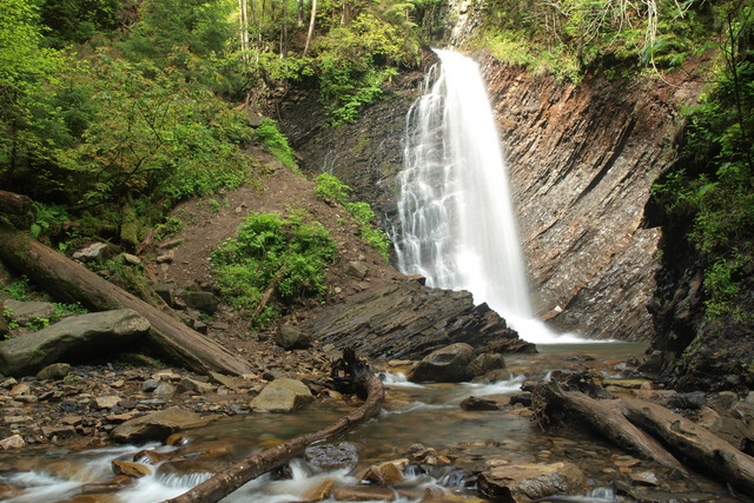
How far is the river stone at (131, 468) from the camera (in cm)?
400.0
